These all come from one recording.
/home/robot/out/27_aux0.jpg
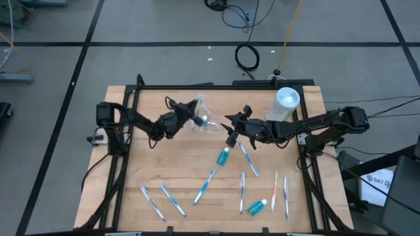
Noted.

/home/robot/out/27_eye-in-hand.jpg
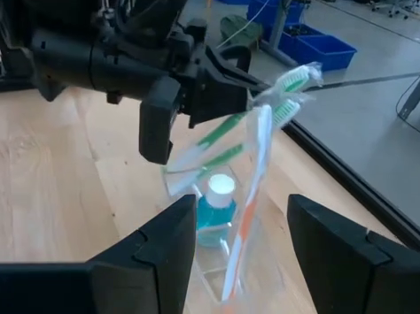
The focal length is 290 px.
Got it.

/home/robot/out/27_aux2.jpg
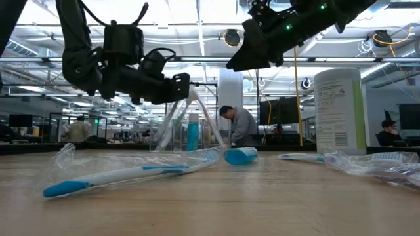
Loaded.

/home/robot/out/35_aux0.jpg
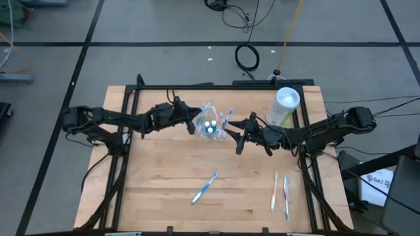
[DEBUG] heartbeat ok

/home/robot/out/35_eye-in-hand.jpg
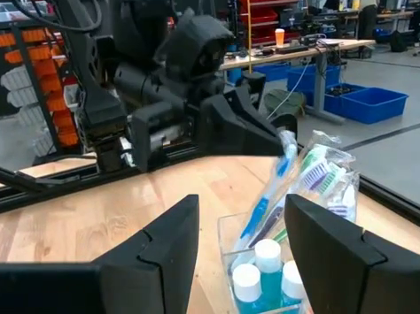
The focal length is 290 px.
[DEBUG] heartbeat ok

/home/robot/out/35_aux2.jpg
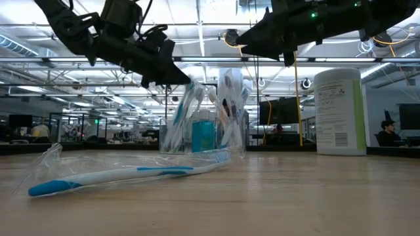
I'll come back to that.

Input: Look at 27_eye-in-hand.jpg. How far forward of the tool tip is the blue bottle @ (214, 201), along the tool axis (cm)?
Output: 12.3 centimetres
